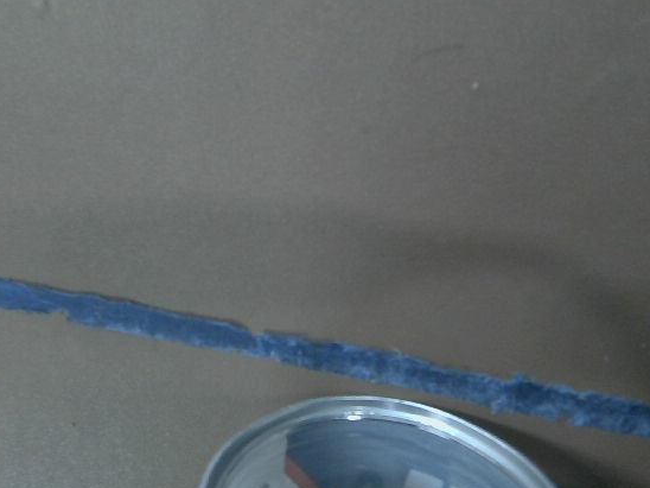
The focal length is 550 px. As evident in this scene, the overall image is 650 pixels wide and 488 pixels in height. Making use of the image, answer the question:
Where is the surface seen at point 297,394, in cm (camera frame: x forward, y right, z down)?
(15.1, -0.8, 4.2)

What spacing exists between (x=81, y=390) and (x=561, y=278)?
0.451ft

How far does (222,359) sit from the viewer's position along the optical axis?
15.2cm

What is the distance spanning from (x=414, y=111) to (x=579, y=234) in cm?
4.8

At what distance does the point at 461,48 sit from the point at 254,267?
7.2 cm

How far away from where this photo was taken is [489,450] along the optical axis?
0.461ft

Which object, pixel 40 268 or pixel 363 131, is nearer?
pixel 363 131

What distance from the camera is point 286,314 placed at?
0.477 ft

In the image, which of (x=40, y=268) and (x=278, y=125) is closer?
(x=278, y=125)

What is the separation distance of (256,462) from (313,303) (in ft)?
0.156

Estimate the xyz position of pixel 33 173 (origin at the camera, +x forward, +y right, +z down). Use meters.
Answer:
(0.146, -0.078, -0.019)

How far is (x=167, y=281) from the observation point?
0.487ft

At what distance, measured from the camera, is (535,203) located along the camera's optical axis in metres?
0.129

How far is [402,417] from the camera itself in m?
0.145

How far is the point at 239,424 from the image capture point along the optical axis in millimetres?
156

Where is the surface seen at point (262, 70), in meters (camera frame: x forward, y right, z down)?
(0.131, -0.015, -0.041)

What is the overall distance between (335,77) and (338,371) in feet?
0.246

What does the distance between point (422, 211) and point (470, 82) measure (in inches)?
1.21

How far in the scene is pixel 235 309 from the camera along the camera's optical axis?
0.147 m

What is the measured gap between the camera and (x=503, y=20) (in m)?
0.121

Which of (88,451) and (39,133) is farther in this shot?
(88,451)
